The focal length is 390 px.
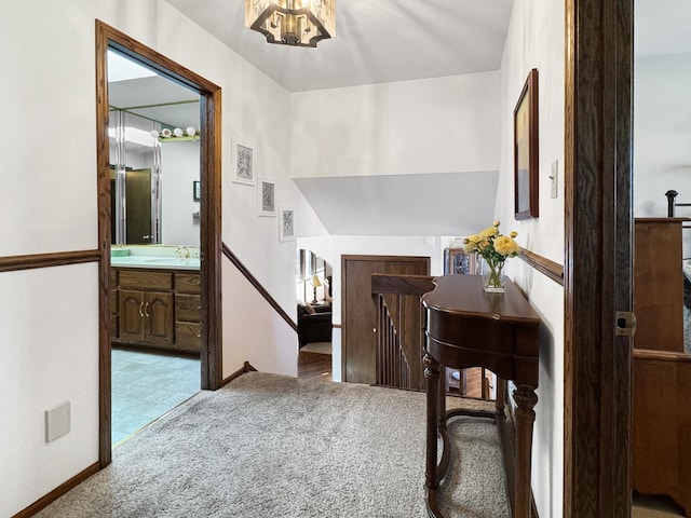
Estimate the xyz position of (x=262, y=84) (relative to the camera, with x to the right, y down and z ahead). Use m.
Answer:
(-0.70, -1.48, 3.28)

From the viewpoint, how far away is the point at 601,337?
1.03m

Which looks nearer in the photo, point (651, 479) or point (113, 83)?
point (651, 479)

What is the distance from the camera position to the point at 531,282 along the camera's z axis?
1754 millimetres

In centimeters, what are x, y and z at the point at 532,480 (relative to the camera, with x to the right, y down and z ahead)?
(83, 98, 170)

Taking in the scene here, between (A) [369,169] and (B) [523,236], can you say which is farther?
(A) [369,169]

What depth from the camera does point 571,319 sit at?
106 cm

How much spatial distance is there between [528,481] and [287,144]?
3306mm

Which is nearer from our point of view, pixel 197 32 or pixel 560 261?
pixel 560 261

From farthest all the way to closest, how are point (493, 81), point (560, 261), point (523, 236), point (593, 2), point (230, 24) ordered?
point (493, 81) → point (230, 24) → point (523, 236) → point (560, 261) → point (593, 2)

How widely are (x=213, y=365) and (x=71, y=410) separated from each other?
3.42ft

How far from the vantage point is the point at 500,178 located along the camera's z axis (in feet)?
10.9

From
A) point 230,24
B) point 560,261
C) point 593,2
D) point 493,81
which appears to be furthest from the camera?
point 493,81

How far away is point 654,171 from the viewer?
2676 millimetres

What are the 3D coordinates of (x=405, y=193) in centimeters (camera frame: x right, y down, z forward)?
(60, -66, 389)

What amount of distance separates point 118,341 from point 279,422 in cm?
257

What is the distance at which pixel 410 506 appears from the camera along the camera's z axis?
1.59m

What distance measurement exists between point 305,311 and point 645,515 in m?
6.27

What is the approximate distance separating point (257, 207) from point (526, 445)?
8.56 feet

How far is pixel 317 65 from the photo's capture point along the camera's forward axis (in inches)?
122

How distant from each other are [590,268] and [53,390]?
208 centimetres

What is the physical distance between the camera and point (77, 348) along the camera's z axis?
177 centimetres

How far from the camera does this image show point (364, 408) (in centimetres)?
247
